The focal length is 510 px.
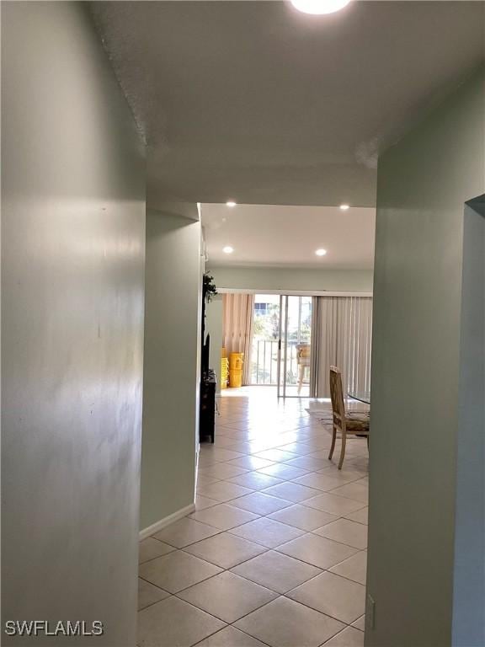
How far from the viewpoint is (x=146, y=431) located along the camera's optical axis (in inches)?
142

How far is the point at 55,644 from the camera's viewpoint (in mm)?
1062

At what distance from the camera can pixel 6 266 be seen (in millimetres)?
765

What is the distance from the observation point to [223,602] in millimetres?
2789

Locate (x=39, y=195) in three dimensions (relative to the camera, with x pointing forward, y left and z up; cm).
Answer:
(89, 35, 22)

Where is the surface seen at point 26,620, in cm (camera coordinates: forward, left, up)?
(90, 38, -52)

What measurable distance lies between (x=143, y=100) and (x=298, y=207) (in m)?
3.22

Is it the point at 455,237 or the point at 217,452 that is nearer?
the point at 455,237

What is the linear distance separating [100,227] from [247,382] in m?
10.2

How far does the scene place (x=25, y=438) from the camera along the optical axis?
33.9 inches

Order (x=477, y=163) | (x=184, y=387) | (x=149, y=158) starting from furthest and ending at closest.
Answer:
(x=184, y=387) > (x=149, y=158) > (x=477, y=163)

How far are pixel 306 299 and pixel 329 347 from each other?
1.32m

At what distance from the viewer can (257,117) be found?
1832 mm

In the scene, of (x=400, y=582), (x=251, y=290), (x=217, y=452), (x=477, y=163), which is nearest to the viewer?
(x=477, y=163)

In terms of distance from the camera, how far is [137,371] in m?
2.19

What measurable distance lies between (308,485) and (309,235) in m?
3.00

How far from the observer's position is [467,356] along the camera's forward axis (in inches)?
59.4

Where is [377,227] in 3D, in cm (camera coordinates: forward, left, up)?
(235, -62, 44)

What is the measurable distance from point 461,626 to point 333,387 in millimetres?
4260

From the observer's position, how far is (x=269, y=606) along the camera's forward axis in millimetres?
2771

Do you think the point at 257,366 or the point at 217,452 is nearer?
the point at 217,452

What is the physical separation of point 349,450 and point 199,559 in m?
3.36

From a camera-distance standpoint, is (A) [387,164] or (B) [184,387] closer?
(A) [387,164]
